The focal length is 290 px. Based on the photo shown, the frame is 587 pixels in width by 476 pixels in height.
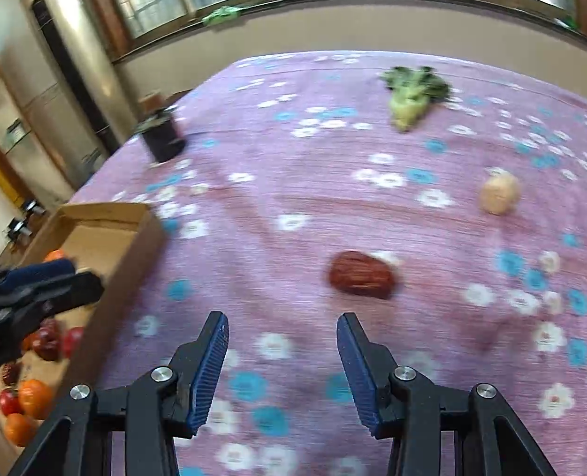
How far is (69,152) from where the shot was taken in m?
1.577

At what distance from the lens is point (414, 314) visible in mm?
158

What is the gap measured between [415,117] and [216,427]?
0.342 metres

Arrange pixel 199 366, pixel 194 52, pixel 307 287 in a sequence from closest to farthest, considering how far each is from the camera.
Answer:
pixel 199 366 < pixel 307 287 < pixel 194 52

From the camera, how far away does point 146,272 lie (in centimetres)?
22.5

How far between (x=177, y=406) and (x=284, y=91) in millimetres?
445

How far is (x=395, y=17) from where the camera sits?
826 mm

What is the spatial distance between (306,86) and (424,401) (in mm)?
450

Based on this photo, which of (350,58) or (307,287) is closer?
(307,287)

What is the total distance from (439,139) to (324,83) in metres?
0.225

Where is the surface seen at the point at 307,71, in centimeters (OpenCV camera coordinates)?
(2.7, -29.9, 45.9)

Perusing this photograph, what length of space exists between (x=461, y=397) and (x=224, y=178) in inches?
10.87

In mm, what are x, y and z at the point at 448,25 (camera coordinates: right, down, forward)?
(595, -806, 750)

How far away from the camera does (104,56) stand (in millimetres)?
1300

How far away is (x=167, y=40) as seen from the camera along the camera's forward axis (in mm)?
1265

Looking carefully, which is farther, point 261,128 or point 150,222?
point 261,128

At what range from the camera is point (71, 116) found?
4.830 feet

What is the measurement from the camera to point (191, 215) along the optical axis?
262mm

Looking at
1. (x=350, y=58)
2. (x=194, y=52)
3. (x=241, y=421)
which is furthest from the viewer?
(x=194, y=52)

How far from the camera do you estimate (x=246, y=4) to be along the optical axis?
1.064m

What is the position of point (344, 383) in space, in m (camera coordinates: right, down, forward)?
(0.029, 0.080, 0.145)

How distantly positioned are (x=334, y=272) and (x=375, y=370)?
9.2cm
